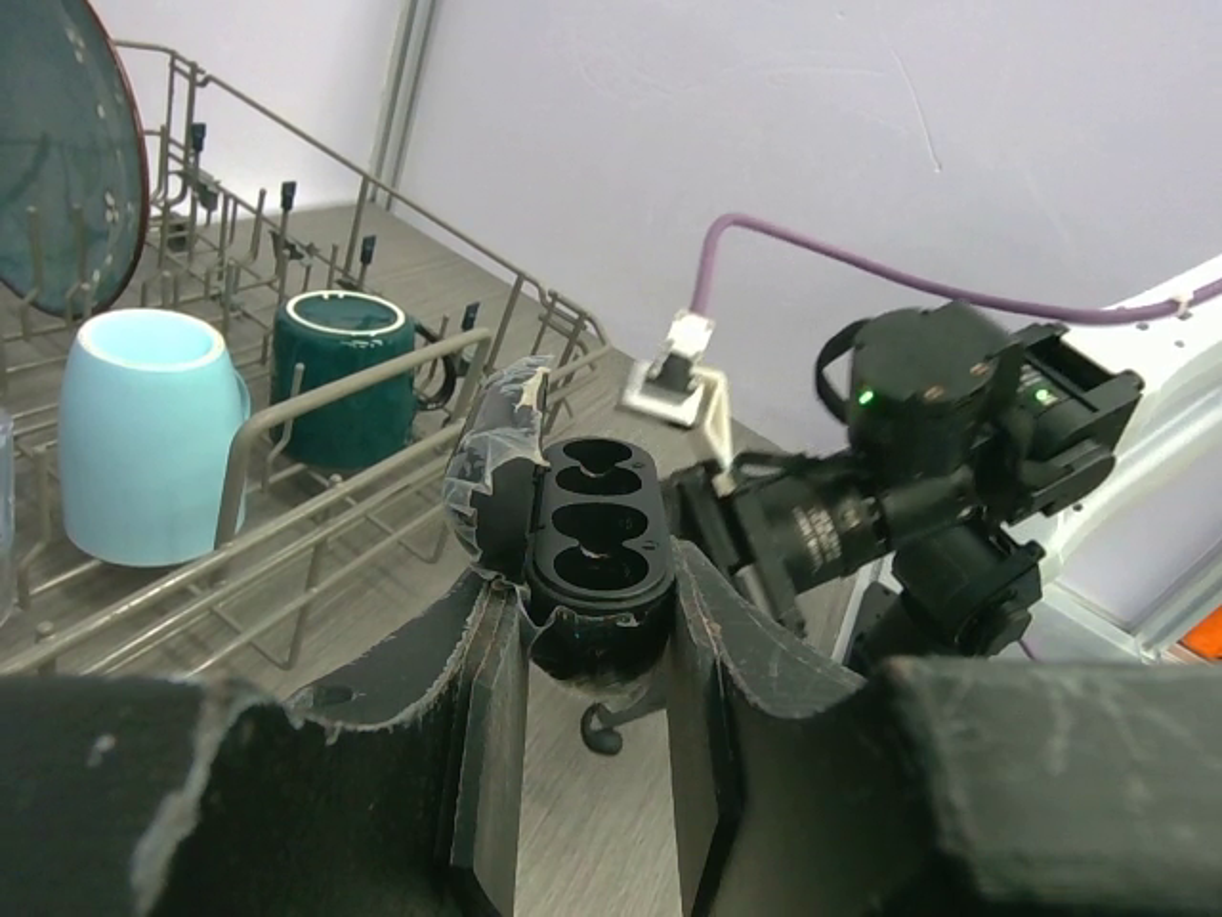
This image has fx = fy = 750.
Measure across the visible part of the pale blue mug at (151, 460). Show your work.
Real span ≈ 12.2 cm
Edge pixels: (147, 567), (159, 309)
Span in pixels = √((159 − 147)² + (567 − 309)²) = 258 px
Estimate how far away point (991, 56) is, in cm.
63.5
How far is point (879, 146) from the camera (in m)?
0.696
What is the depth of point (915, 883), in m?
0.035
